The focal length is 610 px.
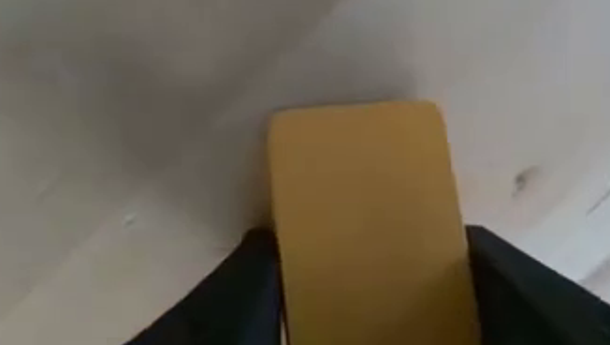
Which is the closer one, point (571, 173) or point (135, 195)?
point (135, 195)

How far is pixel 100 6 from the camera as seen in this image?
3.46 inches

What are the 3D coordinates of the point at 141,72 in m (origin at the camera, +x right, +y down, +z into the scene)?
(-0.025, -0.016, 0.094)

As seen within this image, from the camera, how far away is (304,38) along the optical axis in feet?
0.32

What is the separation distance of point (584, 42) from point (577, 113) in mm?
14

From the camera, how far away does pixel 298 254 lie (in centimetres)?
9.4

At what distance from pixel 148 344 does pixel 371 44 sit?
0.195 ft

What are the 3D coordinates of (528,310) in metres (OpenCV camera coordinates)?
(0.028, 0.017, 0.074)

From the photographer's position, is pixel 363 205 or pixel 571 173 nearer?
pixel 363 205

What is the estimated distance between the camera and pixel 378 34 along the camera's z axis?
0.10 meters

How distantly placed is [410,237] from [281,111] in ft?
0.10

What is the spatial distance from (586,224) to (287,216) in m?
0.07

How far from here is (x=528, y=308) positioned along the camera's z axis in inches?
2.93

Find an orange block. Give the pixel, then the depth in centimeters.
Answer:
[369,235], 9.5 centimeters

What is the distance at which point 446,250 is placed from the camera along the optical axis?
95mm

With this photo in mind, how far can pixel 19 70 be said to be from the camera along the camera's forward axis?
89 millimetres

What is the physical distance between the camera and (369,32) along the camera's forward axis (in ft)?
0.33

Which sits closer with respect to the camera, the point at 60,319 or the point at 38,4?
the point at 38,4
